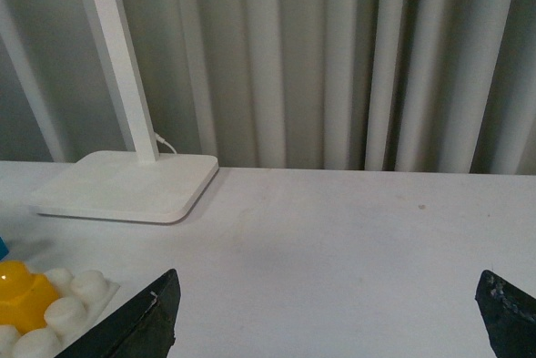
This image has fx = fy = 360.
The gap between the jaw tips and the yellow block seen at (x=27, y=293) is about 25.8 centimetres.
